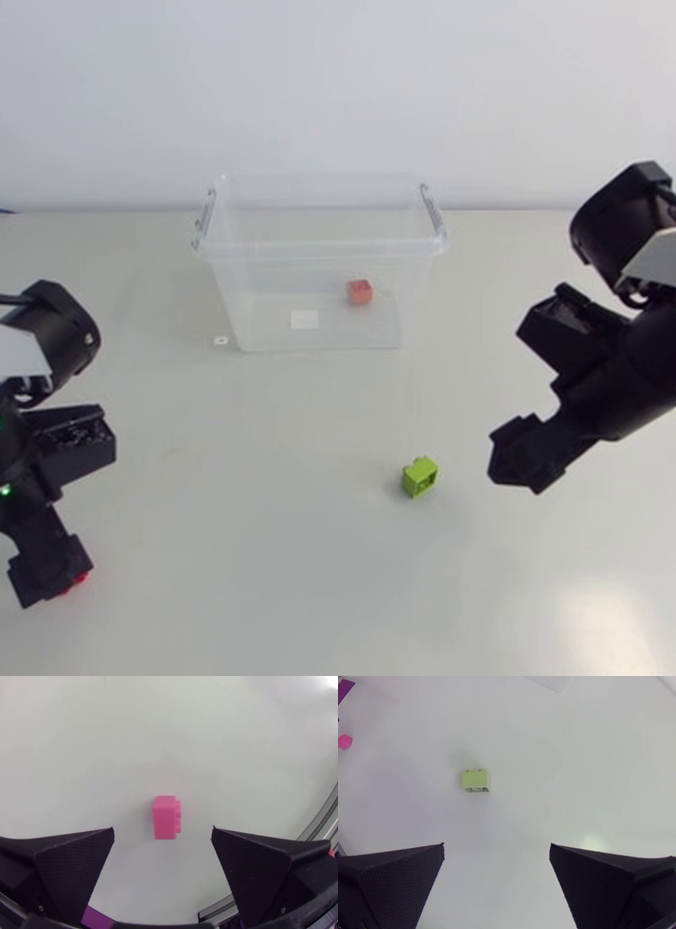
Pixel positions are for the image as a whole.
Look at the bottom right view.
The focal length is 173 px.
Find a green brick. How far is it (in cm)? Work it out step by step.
Location: (476, 779)
Edge pixels: (460, 780), (488, 780)
Apparent size = 488 − 460 = 28 px
Actual size ≈ 3.3 cm
Depth = focal length × actual size / apparent size = 173 × 3.3 / 28 = 20.4 cm
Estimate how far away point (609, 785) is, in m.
0.216
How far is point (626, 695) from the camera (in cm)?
23.4
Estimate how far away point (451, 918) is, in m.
0.209
